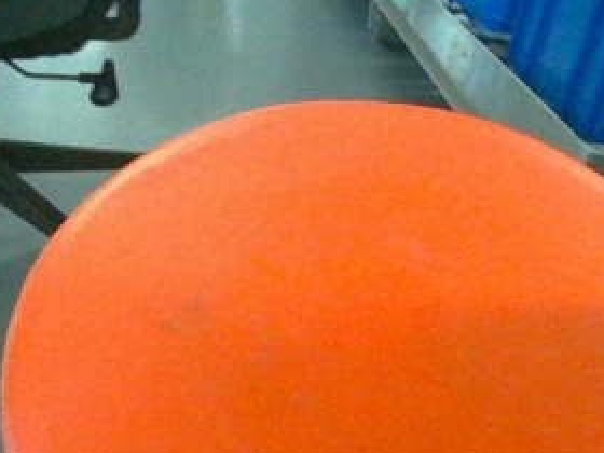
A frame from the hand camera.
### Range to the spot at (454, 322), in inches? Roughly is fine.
3

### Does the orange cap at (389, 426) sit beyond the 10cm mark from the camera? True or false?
False.

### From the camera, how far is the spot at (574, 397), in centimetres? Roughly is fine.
7

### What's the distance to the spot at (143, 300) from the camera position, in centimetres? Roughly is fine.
6

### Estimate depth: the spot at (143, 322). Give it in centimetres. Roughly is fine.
6

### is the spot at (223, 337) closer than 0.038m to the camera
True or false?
False.

